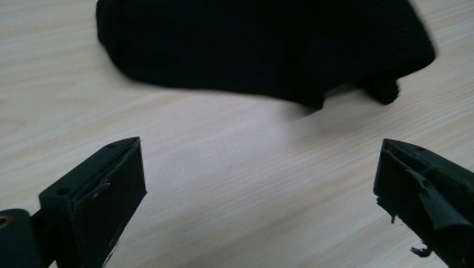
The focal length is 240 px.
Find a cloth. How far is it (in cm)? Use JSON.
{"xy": [263, 47], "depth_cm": 18.0}
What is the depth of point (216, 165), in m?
0.138
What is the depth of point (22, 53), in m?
0.169
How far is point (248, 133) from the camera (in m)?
0.149
